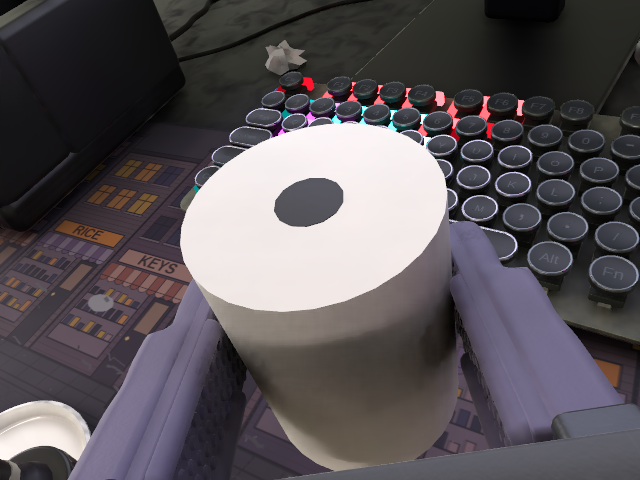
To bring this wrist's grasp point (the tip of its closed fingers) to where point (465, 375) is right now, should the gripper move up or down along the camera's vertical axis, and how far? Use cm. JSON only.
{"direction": "down", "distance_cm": 1.8}

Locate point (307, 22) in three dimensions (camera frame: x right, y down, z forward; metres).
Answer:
(-0.012, -0.208, 0.503)

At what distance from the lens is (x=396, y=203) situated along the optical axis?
111 millimetres

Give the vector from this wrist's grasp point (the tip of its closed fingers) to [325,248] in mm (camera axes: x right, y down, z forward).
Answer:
(-5, -12, -47)

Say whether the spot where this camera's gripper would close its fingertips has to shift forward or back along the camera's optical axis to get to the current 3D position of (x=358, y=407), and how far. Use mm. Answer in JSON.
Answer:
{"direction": "back", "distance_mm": 30}

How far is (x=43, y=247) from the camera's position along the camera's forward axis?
340mm

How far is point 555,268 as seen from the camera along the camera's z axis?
21.4 cm

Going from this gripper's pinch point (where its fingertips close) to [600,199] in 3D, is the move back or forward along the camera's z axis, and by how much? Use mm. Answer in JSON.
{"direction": "forward", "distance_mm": 79}

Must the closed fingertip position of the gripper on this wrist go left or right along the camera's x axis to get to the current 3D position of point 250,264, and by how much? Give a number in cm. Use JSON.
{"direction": "left", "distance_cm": 2.0}

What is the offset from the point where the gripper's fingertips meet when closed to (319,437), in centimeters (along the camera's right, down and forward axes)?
(-0.6, 3.8, -1.5)

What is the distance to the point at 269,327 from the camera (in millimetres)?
102

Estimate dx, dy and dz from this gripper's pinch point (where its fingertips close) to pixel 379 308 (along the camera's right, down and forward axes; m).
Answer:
(0.005, -0.001, -0.052)

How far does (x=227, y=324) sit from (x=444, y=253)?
0.159 feet

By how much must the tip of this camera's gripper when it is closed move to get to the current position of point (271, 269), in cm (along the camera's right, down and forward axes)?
(-1.6, -0.8, -4.8)

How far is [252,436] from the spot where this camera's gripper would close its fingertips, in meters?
0.100

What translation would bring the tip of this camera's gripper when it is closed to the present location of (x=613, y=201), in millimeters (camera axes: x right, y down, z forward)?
(122, -31, 76)

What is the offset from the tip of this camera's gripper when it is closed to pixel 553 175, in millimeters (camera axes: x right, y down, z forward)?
(104, -44, 94)

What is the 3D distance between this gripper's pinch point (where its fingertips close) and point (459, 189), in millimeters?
143

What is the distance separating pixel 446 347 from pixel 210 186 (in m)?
0.071

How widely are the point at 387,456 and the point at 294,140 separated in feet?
0.292
